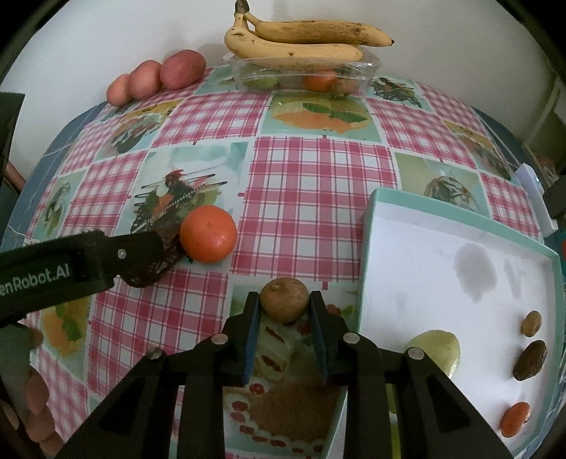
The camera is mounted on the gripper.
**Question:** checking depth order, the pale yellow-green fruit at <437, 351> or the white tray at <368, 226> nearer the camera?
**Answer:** the pale yellow-green fruit

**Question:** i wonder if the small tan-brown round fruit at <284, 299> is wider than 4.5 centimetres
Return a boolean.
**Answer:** false

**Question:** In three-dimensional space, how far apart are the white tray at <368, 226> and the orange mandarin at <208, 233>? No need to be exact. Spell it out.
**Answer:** nine centimetres

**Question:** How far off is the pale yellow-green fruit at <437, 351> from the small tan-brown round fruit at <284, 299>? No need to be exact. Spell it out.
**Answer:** eight centimetres

